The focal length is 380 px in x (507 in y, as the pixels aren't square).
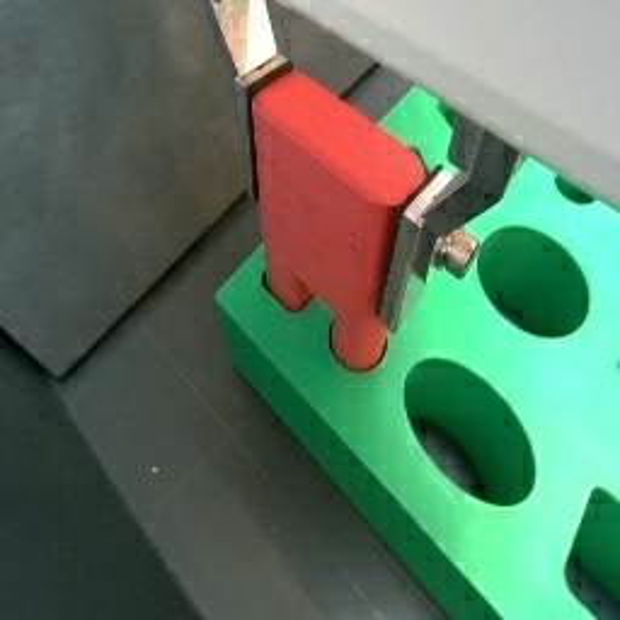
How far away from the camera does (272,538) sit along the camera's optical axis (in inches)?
7.14

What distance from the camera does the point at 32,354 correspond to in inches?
8.26

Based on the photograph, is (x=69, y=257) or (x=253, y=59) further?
(x=69, y=257)

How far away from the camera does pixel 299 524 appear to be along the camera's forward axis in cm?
18.4

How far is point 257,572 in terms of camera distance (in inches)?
6.89

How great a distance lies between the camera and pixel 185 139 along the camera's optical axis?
257 mm

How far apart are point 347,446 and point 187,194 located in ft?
0.581

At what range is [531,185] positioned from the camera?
20.9 cm

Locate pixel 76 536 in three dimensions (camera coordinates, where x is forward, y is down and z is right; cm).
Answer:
(14.3, 6.4, -8.6)

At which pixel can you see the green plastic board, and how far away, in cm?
[483, 485], 18.5 cm

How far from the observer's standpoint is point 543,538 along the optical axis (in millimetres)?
133

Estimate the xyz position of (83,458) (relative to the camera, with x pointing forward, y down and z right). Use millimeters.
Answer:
(188, 55, -110)

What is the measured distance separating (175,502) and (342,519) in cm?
8.4

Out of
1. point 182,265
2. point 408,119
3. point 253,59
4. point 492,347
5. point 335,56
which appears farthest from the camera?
point 335,56

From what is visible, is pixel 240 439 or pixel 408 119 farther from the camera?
pixel 408 119

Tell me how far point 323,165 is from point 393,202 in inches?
0.98

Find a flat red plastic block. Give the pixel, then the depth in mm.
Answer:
[328,207], 126 mm

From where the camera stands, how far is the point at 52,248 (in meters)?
0.213

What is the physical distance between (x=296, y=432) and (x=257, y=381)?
0.094ft
